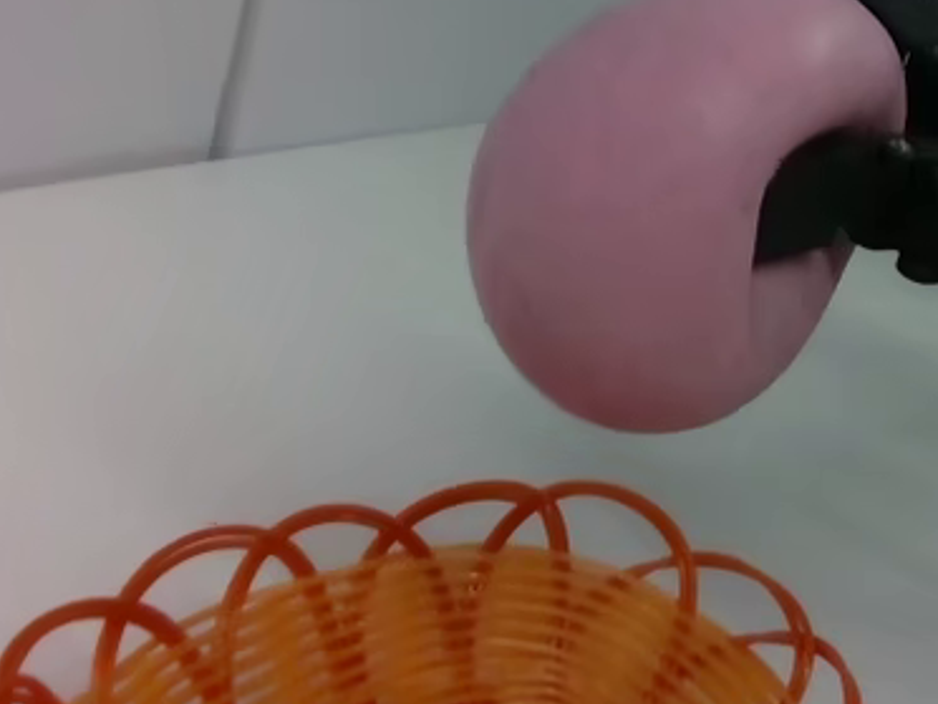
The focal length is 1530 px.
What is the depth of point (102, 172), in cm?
54.1
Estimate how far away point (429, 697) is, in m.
0.303
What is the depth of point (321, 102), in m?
0.626
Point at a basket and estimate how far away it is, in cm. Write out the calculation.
Pixel: (490, 669)
Edges: (11, 644), (828, 644)
Span in the image = 828 − 11 = 817 px
Real span ≈ 15.9 cm
Depth = focal length × real span ÷ span in the image = 1530 × 15.9 ÷ 817 = 29.8 cm
